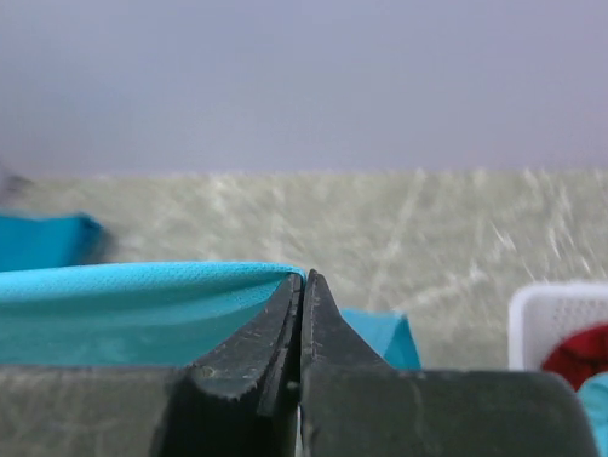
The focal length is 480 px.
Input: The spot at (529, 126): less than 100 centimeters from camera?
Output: yes
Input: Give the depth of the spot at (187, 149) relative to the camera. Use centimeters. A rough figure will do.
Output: 84 centimeters
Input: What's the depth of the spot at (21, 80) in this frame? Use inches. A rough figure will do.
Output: 30 inches
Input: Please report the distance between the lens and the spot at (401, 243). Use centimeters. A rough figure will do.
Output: 69 centimeters
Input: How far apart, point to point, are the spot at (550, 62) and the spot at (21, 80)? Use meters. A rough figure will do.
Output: 0.79 meters
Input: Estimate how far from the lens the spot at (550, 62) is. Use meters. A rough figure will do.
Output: 0.58 meters
